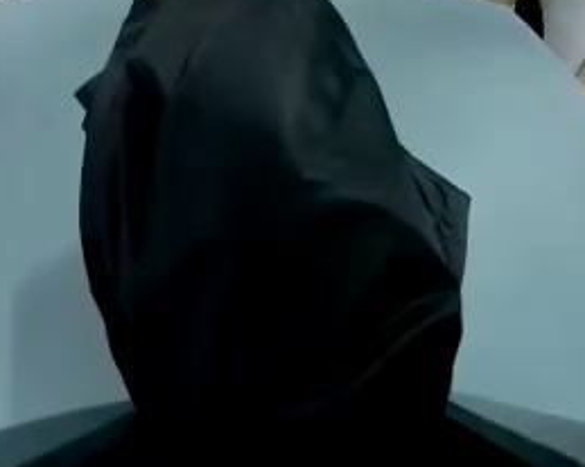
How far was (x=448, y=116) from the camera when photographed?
203 mm

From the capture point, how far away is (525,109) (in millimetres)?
215

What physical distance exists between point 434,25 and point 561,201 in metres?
0.202

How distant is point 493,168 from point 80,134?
24.0 centimetres

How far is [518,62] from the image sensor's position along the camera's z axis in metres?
0.252

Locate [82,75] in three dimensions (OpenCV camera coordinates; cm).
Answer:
(-14.4, -10.7, 20.2)

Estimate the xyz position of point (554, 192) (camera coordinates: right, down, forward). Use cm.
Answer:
(16.0, -2.5, 17.5)

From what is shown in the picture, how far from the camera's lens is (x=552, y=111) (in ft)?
0.716

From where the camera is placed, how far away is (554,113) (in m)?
0.217

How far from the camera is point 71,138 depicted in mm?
172

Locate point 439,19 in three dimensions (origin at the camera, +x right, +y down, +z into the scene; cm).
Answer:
(13.9, -20.8, 27.9)

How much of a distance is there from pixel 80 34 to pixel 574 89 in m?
0.431

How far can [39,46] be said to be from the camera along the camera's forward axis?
0.729 ft

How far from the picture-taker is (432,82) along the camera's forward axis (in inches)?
8.70

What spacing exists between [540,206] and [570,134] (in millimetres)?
96

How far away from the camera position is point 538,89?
23.2cm
